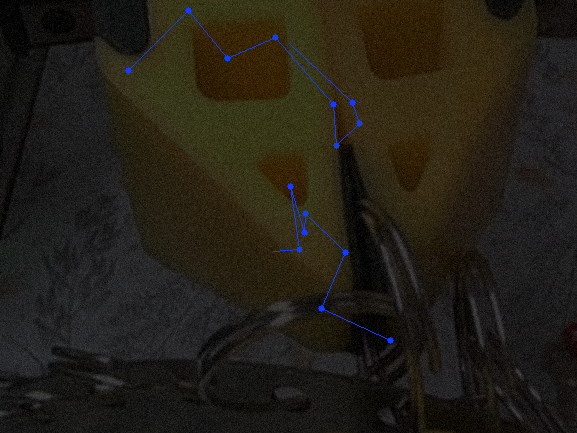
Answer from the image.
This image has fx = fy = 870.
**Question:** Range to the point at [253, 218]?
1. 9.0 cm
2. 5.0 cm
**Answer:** 1

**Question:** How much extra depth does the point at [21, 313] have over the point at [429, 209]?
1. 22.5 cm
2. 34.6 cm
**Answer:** 2

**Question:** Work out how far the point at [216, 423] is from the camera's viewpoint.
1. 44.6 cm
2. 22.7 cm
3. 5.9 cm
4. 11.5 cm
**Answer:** 4

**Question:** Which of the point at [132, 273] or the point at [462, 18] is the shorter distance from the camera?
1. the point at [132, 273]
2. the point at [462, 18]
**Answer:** 2

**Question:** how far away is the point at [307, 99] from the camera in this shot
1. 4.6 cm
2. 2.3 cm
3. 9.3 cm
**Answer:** 3

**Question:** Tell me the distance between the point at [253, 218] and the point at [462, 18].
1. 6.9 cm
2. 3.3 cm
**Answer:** 2

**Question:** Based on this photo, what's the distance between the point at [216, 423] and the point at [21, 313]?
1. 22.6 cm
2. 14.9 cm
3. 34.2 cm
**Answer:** 3

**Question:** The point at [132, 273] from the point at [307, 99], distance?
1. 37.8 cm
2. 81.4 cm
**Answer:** 1

